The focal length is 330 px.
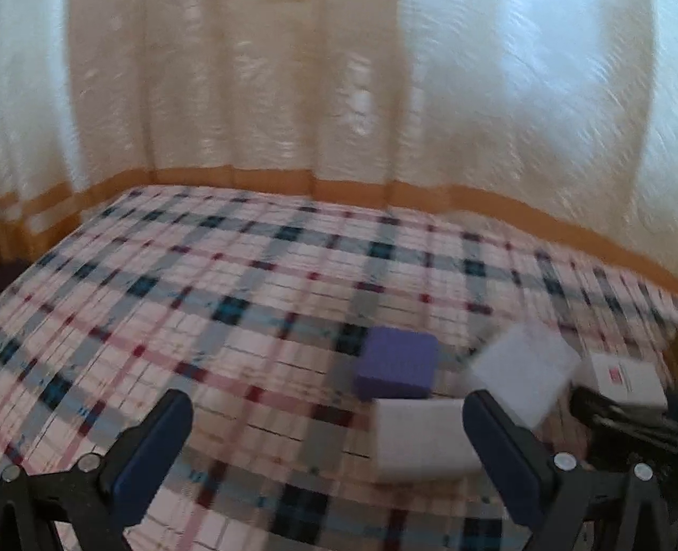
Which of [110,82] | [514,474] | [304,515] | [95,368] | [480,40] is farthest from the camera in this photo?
[110,82]

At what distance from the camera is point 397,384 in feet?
0.48

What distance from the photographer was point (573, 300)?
245mm

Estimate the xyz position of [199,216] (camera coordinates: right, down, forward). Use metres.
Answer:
(-0.146, -0.064, 0.318)

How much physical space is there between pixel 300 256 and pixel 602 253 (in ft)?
1.16

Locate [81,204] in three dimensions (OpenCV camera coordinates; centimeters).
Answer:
(-39.5, -12.0, 37.9)

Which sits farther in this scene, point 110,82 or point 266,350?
point 110,82

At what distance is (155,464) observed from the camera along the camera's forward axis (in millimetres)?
67

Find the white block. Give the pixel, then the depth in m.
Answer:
(421,439), 0.121 m

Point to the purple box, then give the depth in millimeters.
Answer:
[397, 370], 153 millimeters

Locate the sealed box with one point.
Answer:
(621,381)

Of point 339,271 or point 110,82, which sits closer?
point 339,271

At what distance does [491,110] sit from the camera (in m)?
0.28

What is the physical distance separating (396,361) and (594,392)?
12.6 centimetres

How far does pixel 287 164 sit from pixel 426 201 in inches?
6.15

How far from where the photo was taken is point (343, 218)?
1.064ft

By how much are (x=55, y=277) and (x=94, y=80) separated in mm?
262

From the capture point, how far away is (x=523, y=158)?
0.29 meters

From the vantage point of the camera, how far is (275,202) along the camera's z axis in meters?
0.34

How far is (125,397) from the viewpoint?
14.6cm

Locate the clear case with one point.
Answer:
(528,373)
